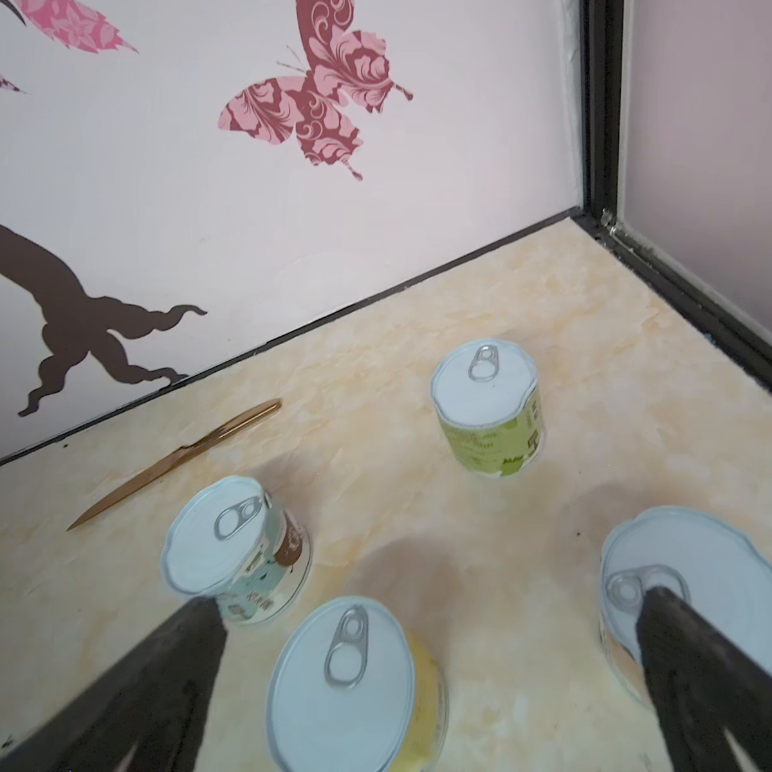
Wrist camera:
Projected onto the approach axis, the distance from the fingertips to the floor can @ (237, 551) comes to one hundred twenty-nine millimetres.
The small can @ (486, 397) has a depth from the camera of two hundred eighty-seven millimetres.
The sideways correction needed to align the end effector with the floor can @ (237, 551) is one hundred fifteen millimetres left.
